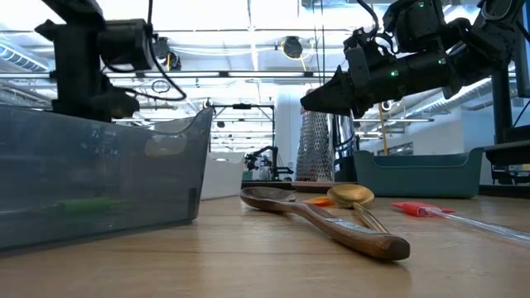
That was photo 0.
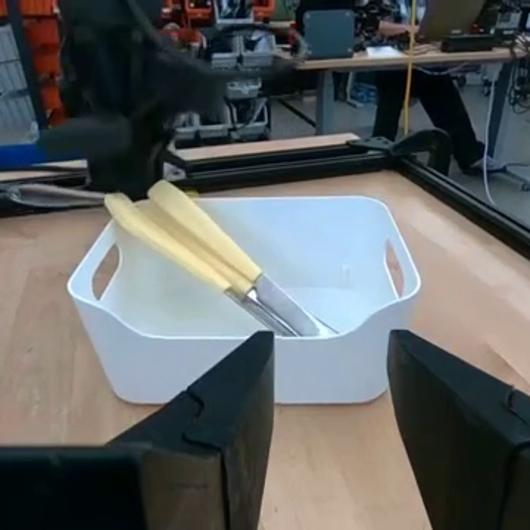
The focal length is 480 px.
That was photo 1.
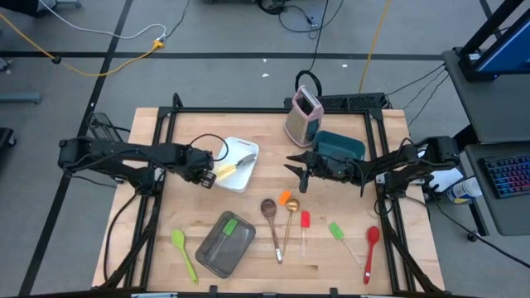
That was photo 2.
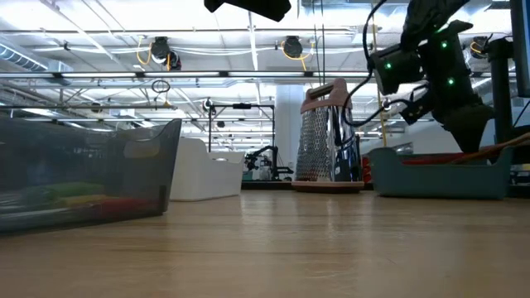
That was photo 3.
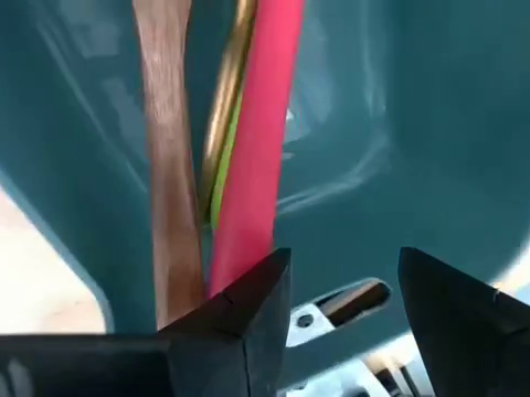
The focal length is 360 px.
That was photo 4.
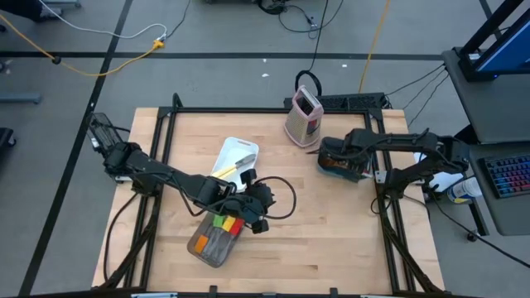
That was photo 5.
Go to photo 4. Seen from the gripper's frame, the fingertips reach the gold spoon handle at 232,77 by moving 3.4 cm left, 5.2 cm up and 1.9 cm forward.
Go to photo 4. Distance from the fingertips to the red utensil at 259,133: 4.7 cm.
